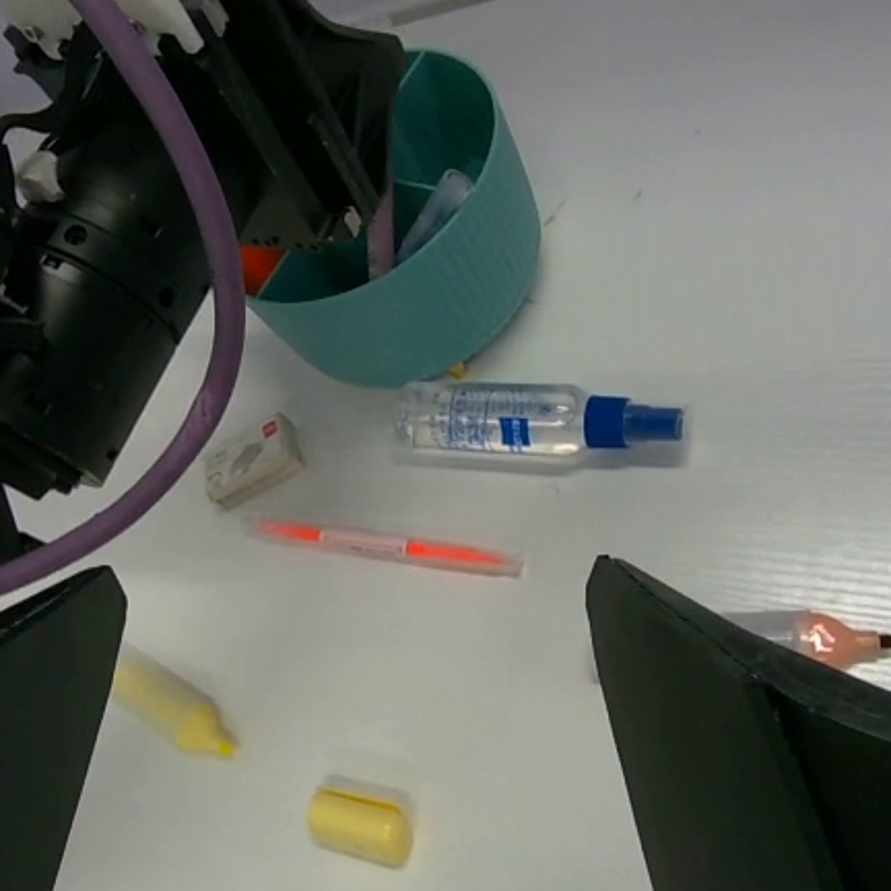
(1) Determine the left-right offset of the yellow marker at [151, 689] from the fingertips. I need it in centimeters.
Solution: 11 centimeters to the left
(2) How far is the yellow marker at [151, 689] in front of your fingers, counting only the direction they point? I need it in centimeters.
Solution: 10 centimeters
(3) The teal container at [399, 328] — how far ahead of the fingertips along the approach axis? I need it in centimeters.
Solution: 20 centimeters
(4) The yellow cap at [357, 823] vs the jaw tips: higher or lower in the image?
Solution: Lower
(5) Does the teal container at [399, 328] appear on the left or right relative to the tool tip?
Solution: Right
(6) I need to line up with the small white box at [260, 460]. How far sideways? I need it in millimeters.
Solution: 57 millimeters to the left
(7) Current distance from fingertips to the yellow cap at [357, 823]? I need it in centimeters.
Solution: 21 centimeters
